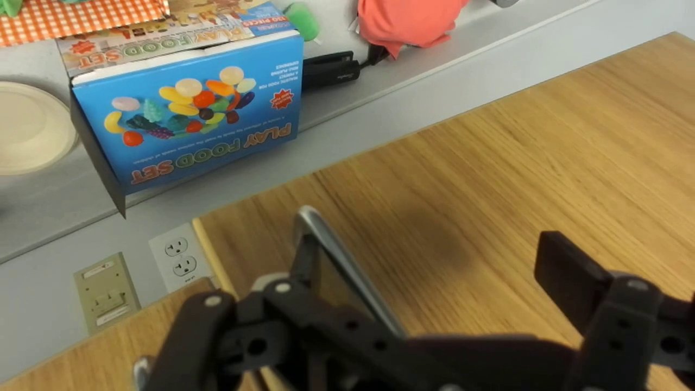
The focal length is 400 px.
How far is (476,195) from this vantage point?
221 millimetres

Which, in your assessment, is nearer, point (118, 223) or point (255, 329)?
point (255, 329)

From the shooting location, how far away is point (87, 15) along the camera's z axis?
457 mm

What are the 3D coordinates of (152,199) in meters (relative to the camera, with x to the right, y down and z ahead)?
(-0.329, 0.005, 0.670)

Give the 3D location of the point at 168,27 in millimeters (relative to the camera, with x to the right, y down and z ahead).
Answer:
(-225, -211, 498)

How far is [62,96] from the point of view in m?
0.57

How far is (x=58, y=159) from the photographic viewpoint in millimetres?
615

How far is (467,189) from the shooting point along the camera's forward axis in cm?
22.3

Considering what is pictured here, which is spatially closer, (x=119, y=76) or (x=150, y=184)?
(x=119, y=76)

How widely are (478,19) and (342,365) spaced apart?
1.03 m

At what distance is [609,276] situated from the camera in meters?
0.12

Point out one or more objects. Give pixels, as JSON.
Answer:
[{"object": "curved silver metal handle", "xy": [349, 265]}]

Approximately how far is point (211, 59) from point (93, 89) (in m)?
0.13

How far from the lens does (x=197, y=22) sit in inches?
20.20

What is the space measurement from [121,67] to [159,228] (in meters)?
0.28

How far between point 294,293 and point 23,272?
0.69m

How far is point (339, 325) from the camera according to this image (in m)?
0.09
